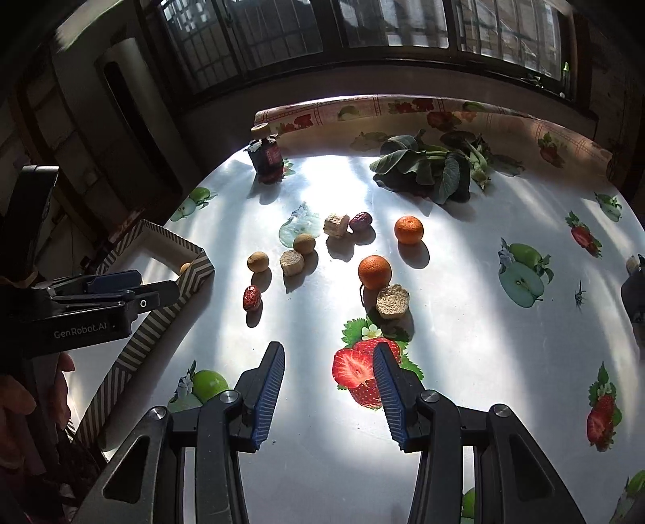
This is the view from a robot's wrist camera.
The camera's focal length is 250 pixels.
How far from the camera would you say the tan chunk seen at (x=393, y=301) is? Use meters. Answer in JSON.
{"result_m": 0.207}

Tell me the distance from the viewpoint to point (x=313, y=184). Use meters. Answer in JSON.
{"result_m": 0.365}

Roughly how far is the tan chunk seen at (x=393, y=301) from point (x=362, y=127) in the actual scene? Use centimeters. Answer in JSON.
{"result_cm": 42.9}

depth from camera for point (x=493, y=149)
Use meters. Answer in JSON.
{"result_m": 0.348}

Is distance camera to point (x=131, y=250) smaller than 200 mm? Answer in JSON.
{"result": false}

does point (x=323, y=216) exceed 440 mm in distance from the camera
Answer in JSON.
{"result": false}

